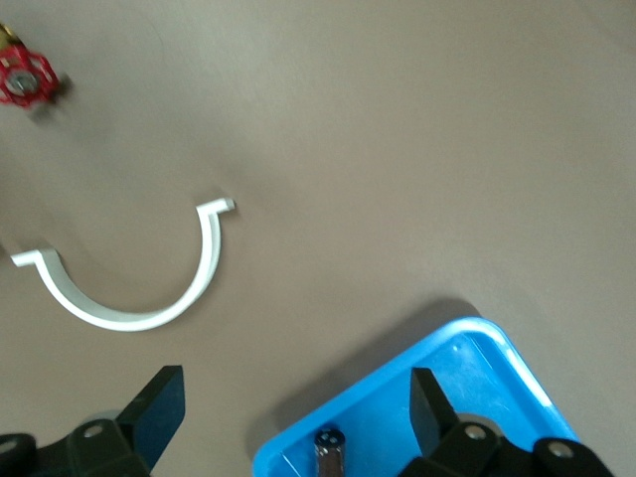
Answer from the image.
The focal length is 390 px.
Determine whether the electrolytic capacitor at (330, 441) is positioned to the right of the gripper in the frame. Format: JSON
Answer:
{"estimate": true}
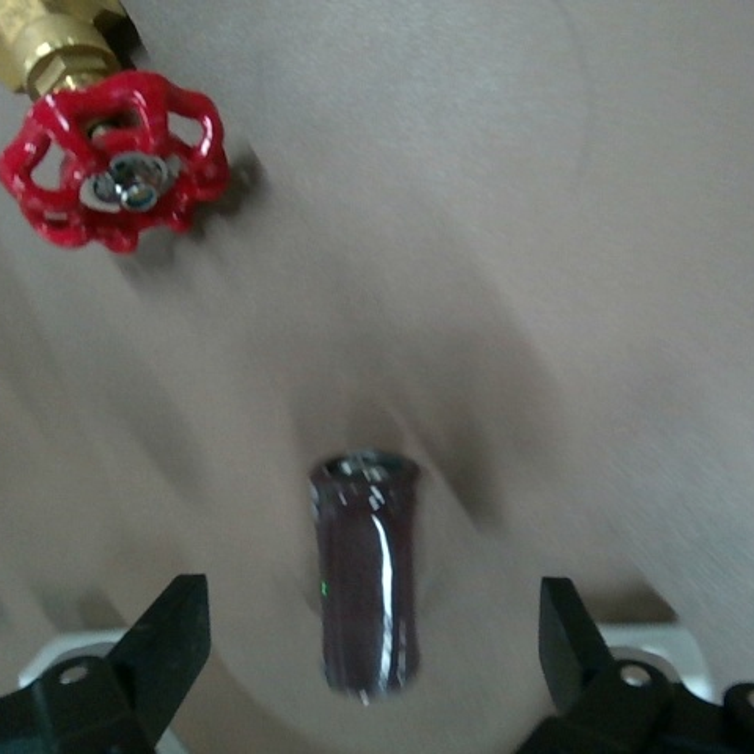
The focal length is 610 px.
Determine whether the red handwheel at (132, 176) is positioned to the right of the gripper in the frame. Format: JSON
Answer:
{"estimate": false}
